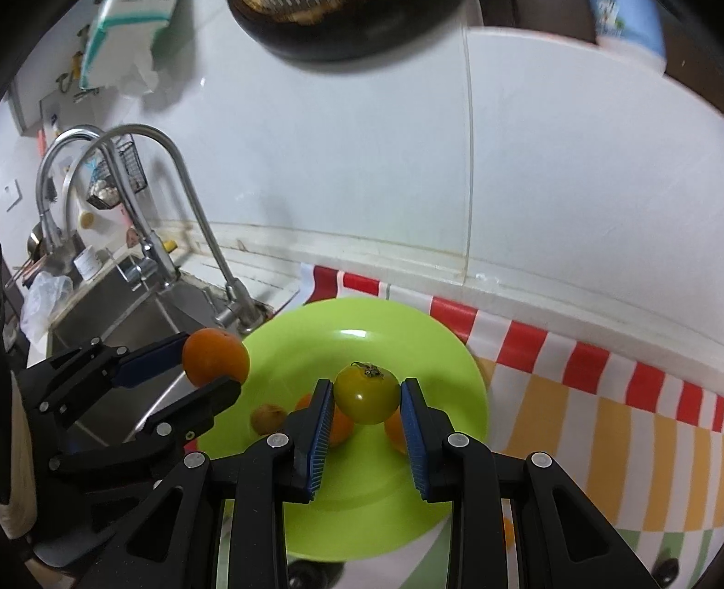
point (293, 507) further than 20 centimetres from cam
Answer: No
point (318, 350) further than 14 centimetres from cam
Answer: Yes
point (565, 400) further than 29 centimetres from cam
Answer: No
